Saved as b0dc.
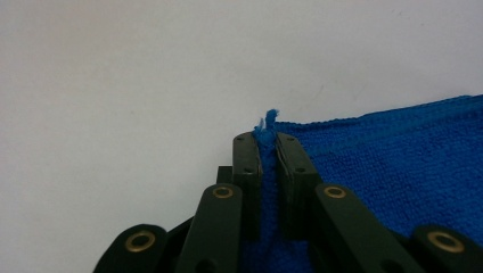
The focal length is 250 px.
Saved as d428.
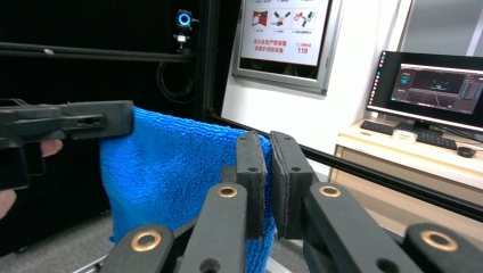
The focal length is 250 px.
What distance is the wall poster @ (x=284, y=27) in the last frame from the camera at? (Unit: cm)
about 131.6 cm

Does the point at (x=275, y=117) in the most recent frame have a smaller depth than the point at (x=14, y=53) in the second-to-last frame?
no

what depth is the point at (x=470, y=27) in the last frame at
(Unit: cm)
about 135.5 cm

